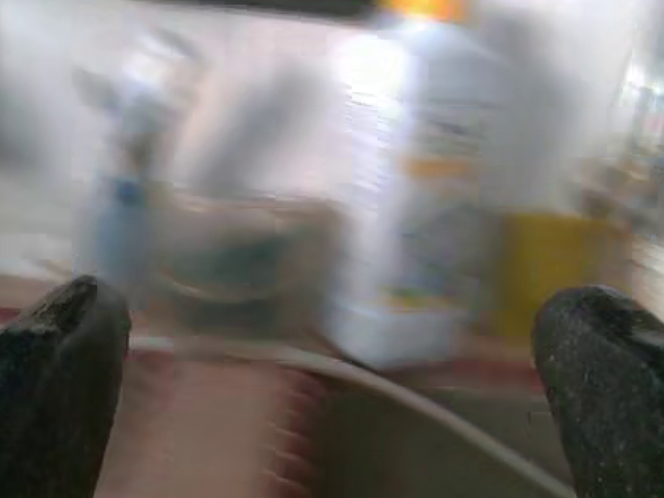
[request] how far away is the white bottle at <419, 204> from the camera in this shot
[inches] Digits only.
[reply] 14.1
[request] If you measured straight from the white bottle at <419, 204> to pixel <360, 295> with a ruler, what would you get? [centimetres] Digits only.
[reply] 6.4
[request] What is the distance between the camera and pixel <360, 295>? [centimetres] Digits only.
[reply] 38.0
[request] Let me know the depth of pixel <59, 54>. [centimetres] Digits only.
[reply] 43.0
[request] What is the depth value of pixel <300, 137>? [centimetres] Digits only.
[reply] 44.4
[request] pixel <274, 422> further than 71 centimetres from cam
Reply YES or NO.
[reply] NO
